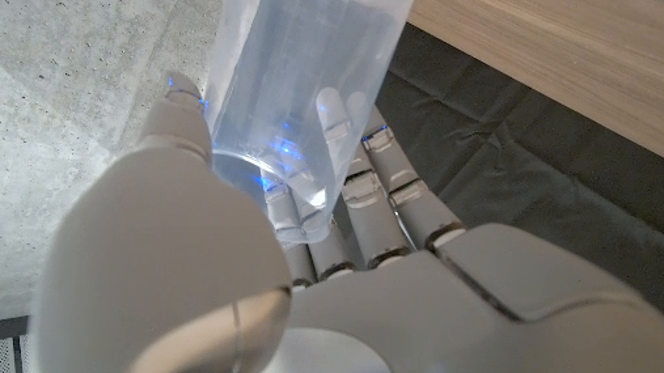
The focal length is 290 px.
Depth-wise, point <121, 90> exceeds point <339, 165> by 72 cm.
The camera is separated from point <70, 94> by 75 cm.
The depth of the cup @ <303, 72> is 11 cm.
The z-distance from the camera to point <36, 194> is 82 cm.
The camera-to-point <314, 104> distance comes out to 11 cm.
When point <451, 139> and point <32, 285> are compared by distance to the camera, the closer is point <451, 139>.
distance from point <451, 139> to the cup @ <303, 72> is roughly 49 cm
